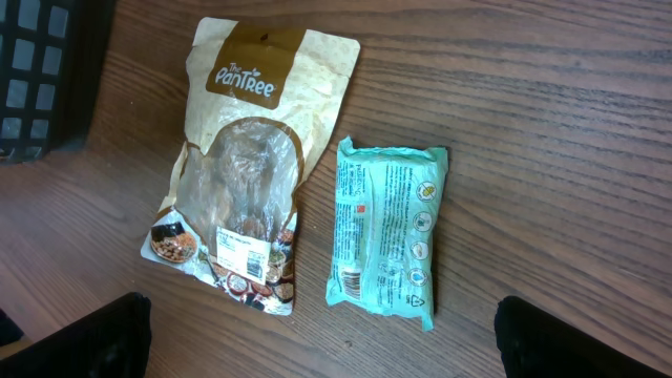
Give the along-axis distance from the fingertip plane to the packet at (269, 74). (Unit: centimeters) 19.4 cm
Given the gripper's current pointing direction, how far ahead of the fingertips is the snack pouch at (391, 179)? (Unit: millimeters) 131 mm
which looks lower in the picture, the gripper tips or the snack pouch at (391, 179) the gripper tips
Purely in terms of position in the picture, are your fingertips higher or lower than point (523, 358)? higher
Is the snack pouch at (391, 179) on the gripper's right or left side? right
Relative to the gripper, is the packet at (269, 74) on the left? yep
